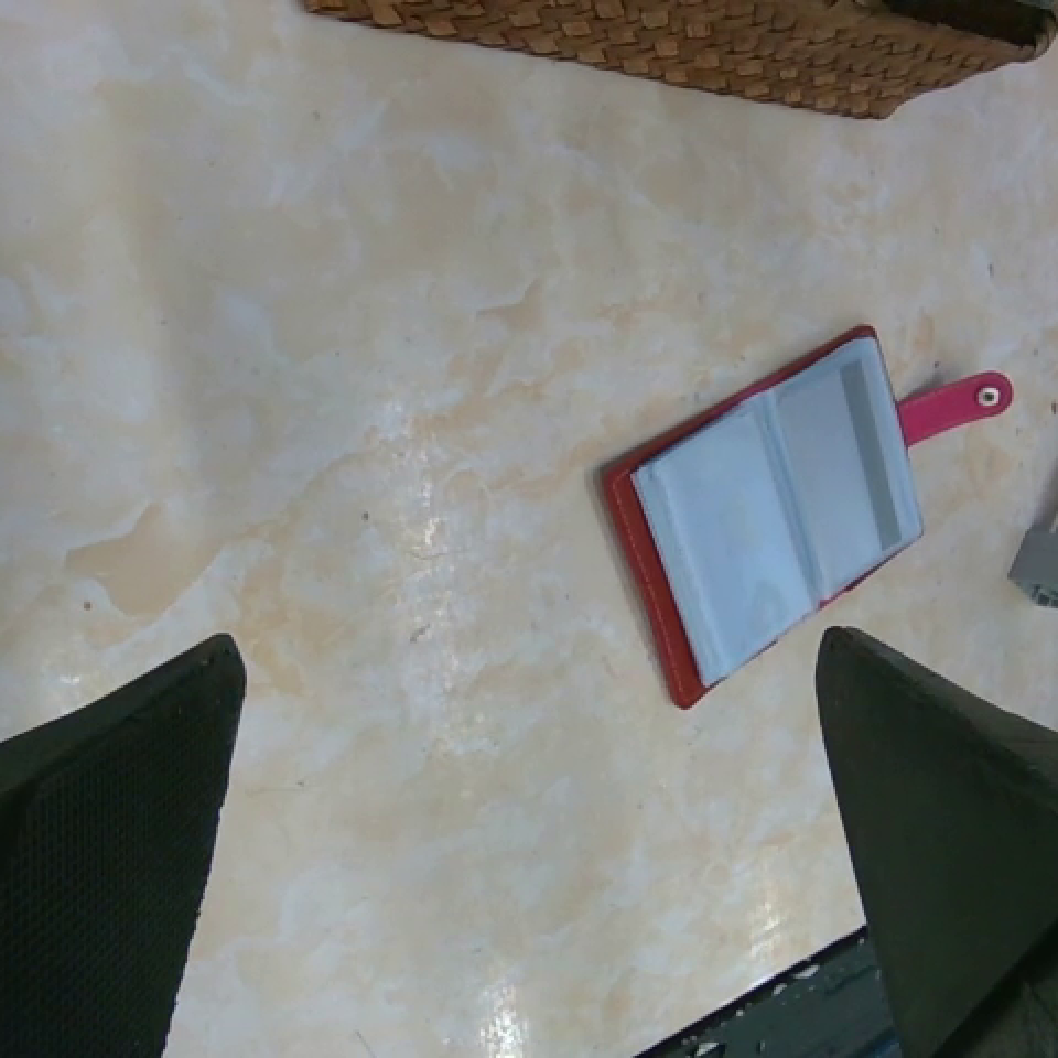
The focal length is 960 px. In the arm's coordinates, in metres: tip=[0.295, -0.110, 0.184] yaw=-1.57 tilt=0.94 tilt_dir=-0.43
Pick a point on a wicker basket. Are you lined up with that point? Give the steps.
Wicker basket: pixel (834, 56)
Going straight down, the gripper lands at: (265, 569)
Gap right in the image: about 0.187 m
Gap up in the image: about 0.179 m
Image right, in the arm's axes = (cos(yaw), sin(yaw)) = (cos(-1.57), sin(-1.57)) = (0.001, -1.000)
Image up, in the arm's axes = (-sin(yaw), cos(yaw)) = (1.000, 0.001)
Move = gap right * image right + gap up * image up = 0.187 * (0.001, -1.000) + 0.179 * (1.000, 0.001) = (0.179, -0.187) m
Target = tip + move = (0.295, -0.110) + (0.179, -0.187) = (0.474, -0.297) m
Distance to move = sqrt(0.179^2 + (-0.187)^2) = 0.259 m
Lined up (within 0.02 m)? 0.259 >= 0.02, so no
